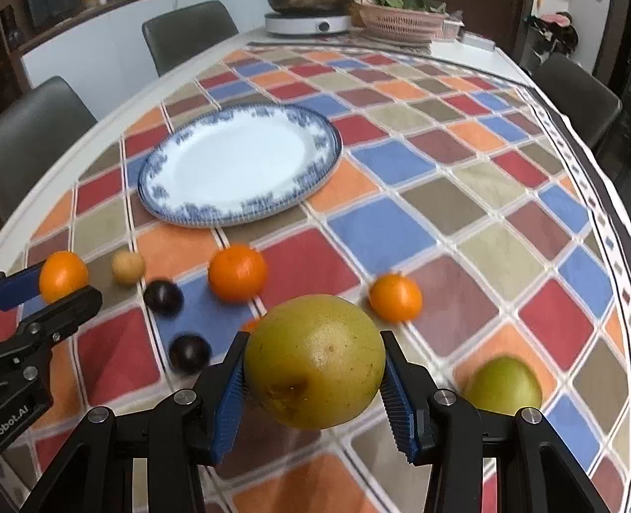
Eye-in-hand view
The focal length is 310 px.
Q: Camera distance of the yellow-green pear seen at <315, 361>?
(A) 13.8 centimetres
(B) 7.8 centimetres
A: (B) 7.8 centimetres
Q: What's the distance from my viewpoint to the green pear seen at <503, 385>?
(A) 51.9 centimetres
(B) 12.4 centimetres
(C) 6.1 centimetres
(D) 25.4 centimetres
A: (B) 12.4 centimetres
Q: How far does the camera sit from the spot at pixel <427, 417>?
(A) 10.1 centimetres
(B) 6.6 centimetres
A: (B) 6.6 centimetres
Q: Depth-wise, which is further back, the small brown fruit seen at <128, 267> or the spot at pixel <194, 370>?
(A) the spot at pixel <194, 370>
(B) the small brown fruit seen at <128, 267>
A: (B) the small brown fruit seen at <128, 267>
Q: How far does the spot at pixel <117, 196> lie from the point of view of this shot?
(A) 28.4 centimetres
(B) 76.3 centimetres
(C) 46.5 centimetres
(D) 17.3 centimetres
A: (A) 28.4 centimetres
Q: How far from the camera would you say the spot at pixel <164, 320> is?
(A) 28.5 centimetres
(B) 19.7 centimetres
A: (B) 19.7 centimetres
